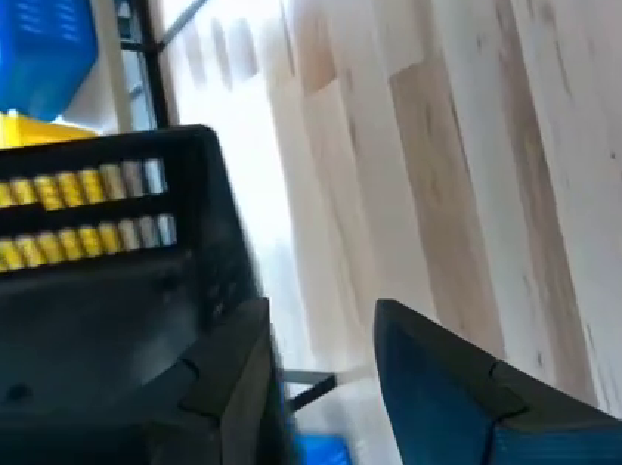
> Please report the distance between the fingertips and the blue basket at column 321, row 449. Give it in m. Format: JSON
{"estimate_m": 0.329}
